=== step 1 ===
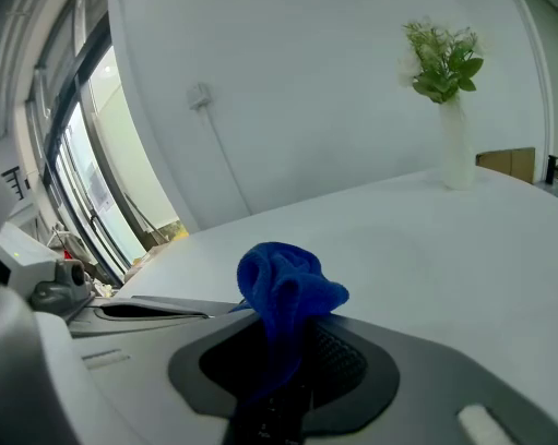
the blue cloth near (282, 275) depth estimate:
9.4 cm.
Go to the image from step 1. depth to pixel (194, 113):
55.4 cm.
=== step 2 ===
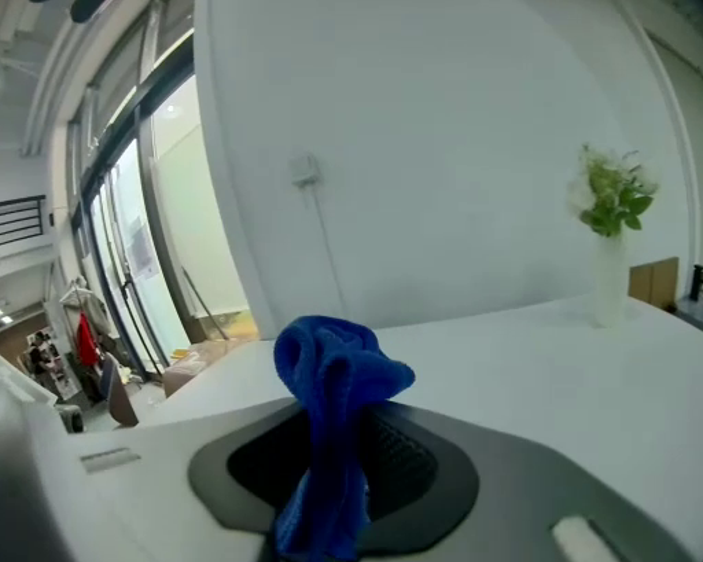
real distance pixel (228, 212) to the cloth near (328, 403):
79.5 cm.
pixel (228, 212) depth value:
67.2 cm.
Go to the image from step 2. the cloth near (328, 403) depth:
8.5 cm.
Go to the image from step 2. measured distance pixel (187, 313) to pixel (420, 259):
157.9 cm.
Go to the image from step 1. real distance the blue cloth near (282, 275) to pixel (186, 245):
57.0 cm.
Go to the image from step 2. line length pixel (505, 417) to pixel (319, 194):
67.5 cm.
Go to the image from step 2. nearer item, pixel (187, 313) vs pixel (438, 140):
Pixel (438, 140).
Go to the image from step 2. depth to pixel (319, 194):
62.1 cm.
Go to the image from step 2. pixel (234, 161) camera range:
63.5 cm.
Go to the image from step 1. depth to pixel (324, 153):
55.6 cm.
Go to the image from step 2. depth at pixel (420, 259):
61.2 cm.
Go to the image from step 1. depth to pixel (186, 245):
55.1 cm.
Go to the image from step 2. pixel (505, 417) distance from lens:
18.9 cm.
